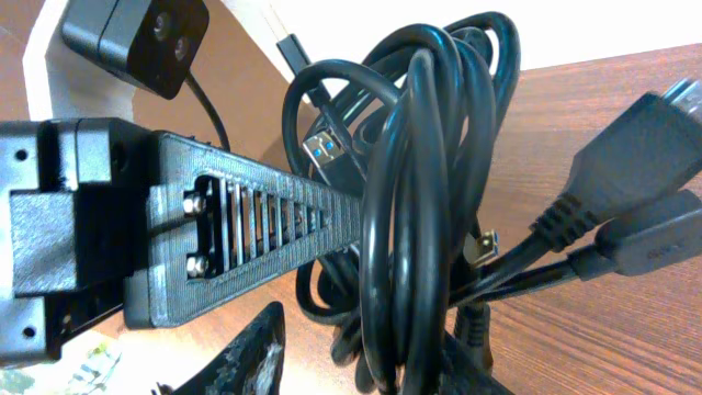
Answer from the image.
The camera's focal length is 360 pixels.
What's the range from the camera to the point at column 121, row 272?
a) 0.212 m b) 0.854 m c) 0.425 m d) 0.105 m
=> d
Which object, the point at column 216, row 352 or the point at column 319, row 334, has more distance to the camera?
a) the point at column 319, row 334 b) the point at column 216, row 352
=> b
Give me the depth of the point at column 105, row 233.
a) 0.100 m b) 0.407 m c) 0.821 m d) 0.202 m
=> a
Which has the lower depth value, the point at column 207, row 250 or the point at column 261, row 352?
a) the point at column 207, row 250 b) the point at column 261, row 352
=> b
how about the point at column 211, row 86, is it farther than 1.6 m from the camera
a) No b) Yes
=> a
How far does the point at column 207, row 250 sit from the point at column 261, row 352?
a) 0.060 m b) 0.033 m
=> a
Distance of the point at column 121, row 272 relative to the point at column 216, row 352?
a) 1.068 m b) 0.556 m
=> b
